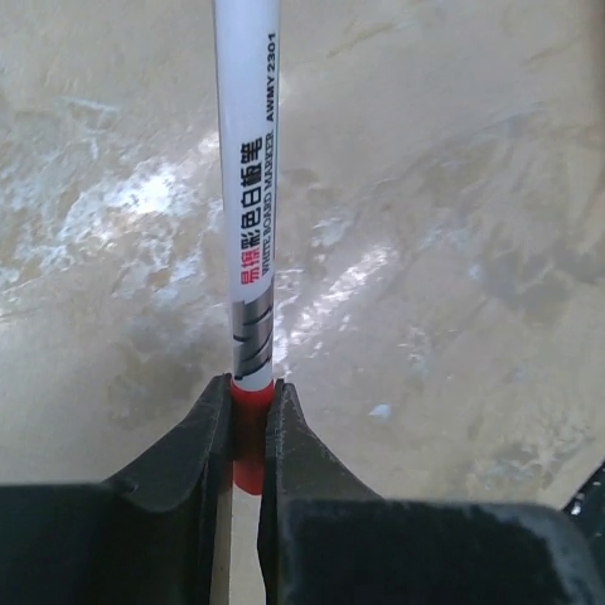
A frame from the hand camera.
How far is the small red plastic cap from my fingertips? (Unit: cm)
2.7
